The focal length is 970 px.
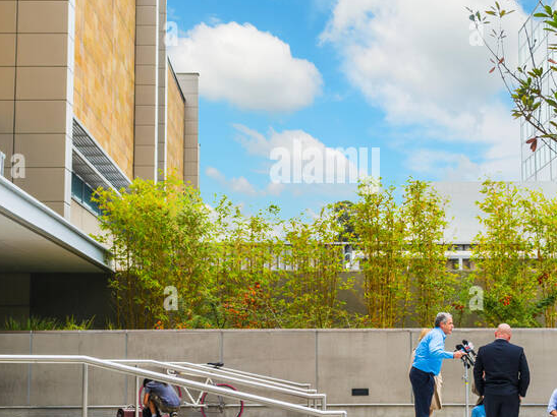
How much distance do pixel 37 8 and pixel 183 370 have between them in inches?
566

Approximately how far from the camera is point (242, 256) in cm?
2185

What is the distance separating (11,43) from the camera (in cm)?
2353

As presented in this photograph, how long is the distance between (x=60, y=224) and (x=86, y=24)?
10.3 metres

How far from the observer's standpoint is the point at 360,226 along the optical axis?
20.1 metres

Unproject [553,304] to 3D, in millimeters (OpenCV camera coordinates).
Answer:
(5967, 2090, 20787)

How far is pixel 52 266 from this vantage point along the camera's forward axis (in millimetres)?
24098

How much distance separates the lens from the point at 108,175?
32.3 m

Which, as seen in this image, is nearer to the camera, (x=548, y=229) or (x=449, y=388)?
(x=449, y=388)

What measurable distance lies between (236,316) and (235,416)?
607 cm

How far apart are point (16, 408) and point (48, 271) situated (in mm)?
8696

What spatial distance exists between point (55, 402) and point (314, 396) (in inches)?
263

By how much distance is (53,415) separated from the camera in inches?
657

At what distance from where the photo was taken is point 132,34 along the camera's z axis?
38047mm

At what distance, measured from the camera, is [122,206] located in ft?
75.8

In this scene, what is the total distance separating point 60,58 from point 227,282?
6.89 meters

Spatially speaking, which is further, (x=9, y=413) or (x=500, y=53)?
(x=9, y=413)

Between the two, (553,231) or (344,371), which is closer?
(344,371)

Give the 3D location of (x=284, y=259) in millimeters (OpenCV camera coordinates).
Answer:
(144, 1139, 21464)

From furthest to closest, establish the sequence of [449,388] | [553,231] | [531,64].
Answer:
[553,231] > [449,388] > [531,64]

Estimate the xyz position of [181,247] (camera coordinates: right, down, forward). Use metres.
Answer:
(-2.18, 0.89, 22.08)

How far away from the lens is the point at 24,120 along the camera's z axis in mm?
23598

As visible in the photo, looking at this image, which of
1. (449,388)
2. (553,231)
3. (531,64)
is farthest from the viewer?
(553,231)
